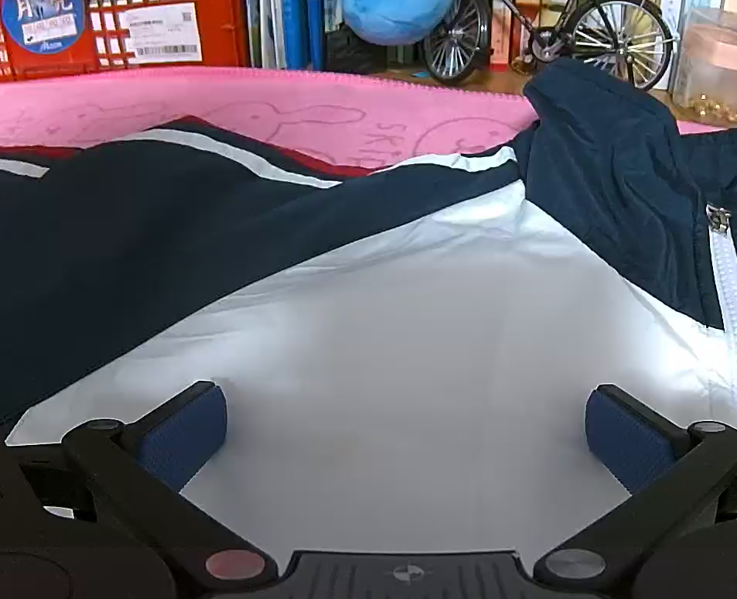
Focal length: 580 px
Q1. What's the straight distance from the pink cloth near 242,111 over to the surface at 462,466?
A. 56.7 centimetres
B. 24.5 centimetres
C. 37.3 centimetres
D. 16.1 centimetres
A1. B.

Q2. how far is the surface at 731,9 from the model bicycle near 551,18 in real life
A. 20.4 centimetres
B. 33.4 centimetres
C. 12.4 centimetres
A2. C.

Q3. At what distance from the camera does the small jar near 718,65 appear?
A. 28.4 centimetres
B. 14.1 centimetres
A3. A.

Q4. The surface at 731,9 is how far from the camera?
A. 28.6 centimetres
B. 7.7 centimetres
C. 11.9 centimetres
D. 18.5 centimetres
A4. A.

